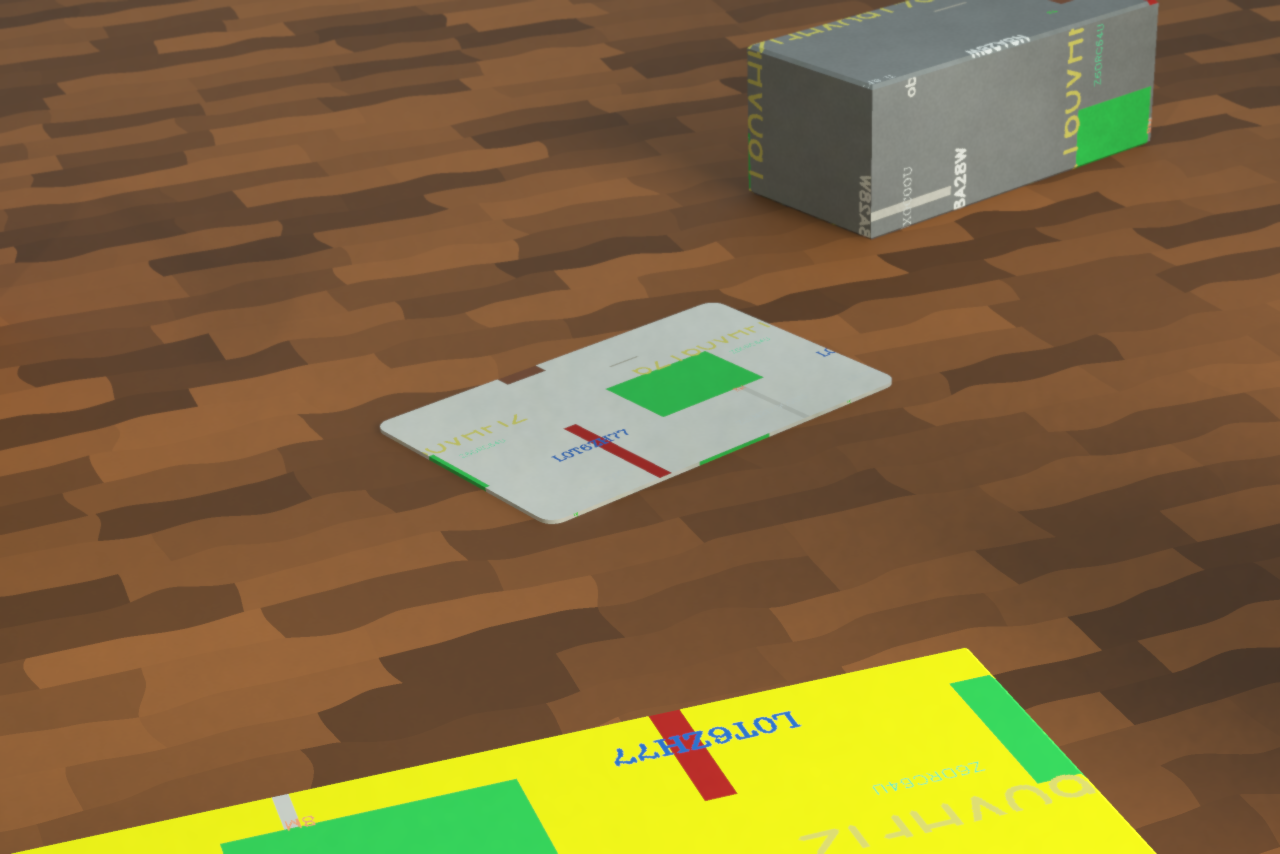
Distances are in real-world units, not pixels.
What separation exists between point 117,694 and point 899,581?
0.421 ft

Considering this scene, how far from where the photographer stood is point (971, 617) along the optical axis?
412 millimetres

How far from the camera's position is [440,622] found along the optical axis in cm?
41.5

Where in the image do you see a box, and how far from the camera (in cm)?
[944, 104], 55.9 cm

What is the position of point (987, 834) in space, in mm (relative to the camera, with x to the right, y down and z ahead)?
(35, 41, 256)

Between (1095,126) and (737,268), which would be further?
(1095,126)

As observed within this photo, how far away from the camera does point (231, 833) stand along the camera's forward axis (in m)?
0.260

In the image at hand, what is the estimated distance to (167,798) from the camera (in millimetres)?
372

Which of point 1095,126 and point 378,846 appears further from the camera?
point 1095,126

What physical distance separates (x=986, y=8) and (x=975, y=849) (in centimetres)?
36.8

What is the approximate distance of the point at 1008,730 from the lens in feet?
0.896

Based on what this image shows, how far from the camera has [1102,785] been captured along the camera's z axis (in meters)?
0.368

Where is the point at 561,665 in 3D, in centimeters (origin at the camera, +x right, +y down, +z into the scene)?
(-1.2, 3.8, 40.2)

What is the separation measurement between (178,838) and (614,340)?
0.263 m

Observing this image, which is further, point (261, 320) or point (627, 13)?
point (627, 13)

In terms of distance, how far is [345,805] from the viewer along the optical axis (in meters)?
0.264

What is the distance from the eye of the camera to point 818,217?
0.570 meters

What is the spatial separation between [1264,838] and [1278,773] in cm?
1.7
